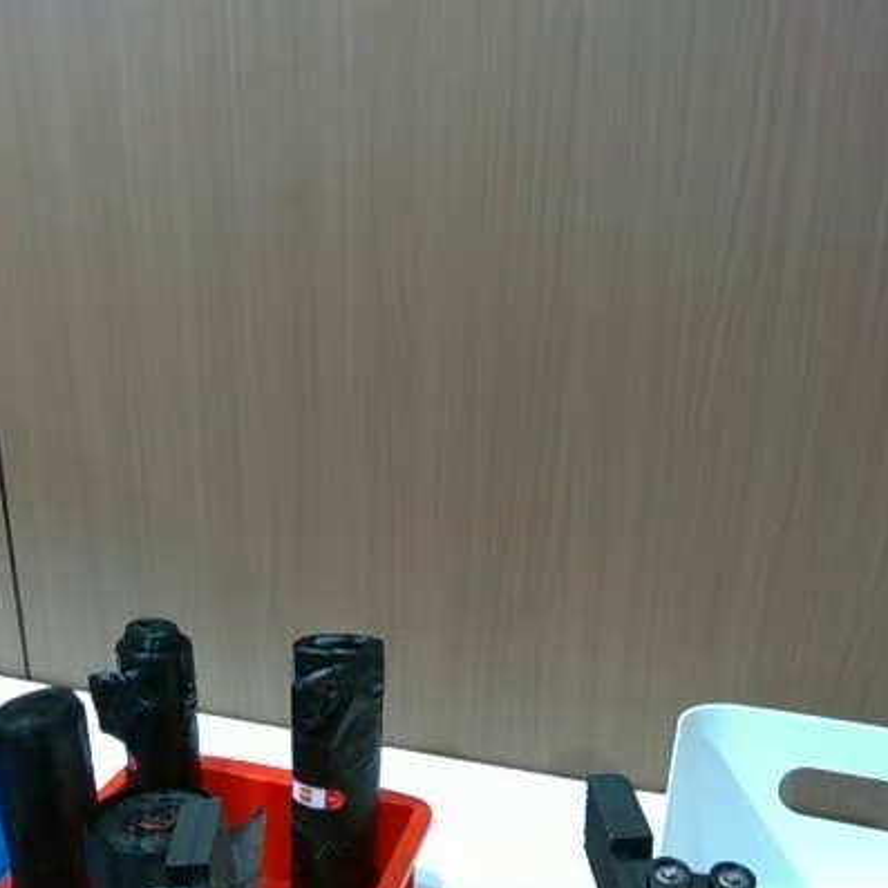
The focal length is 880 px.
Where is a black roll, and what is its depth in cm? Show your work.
Pixel: (338, 669)
Opposite edges: (294, 796), (376, 796)
Size in pixels = 376 - 294 = 82 px
True size: about 4.1 cm
Depth = focal length * true size / size in pixels = 880 * 4.1 / 82 = 44.0 cm
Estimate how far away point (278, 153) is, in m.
0.552
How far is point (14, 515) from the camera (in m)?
0.698
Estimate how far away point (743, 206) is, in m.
0.481
